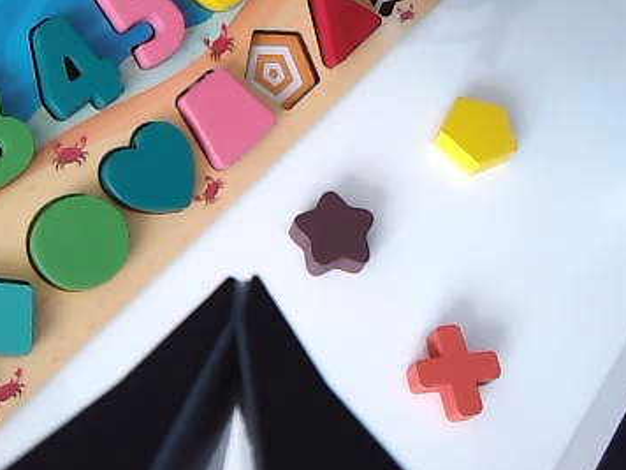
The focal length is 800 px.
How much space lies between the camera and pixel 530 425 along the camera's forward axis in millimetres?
322

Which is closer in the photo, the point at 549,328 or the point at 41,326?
the point at 41,326

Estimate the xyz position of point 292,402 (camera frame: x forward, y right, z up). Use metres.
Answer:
(0.088, -0.002, -0.018)

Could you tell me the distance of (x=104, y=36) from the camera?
309mm

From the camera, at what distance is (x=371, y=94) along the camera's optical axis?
368mm

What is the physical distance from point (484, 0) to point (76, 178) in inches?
9.10

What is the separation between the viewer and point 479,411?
11.97 inches

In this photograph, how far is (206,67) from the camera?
32.9 cm

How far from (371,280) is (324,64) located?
0.10m

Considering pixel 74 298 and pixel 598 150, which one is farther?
pixel 598 150

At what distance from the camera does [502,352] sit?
332 millimetres

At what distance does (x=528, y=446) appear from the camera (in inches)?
12.54

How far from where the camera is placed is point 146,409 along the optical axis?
0.09m

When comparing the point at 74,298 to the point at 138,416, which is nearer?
the point at 138,416

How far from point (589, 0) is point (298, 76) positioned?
181 mm

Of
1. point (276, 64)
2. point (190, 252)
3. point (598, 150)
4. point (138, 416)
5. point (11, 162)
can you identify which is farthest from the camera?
point (598, 150)

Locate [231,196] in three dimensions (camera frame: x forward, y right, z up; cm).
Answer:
(32.8, -3.4, 1.6)

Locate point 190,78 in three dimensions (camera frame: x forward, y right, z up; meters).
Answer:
(0.325, -0.051, 0.065)

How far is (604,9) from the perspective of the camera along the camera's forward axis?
42.6 centimetres

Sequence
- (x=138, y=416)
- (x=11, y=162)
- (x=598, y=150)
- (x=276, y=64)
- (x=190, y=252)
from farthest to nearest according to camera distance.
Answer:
(x=598, y=150)
(x=276, y=64)
(x=190, y=252)
(x=11, y=162)
(x=138, y=416)

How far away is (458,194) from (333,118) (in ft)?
0.21

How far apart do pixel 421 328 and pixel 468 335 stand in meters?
0.02

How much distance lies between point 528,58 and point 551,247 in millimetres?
102
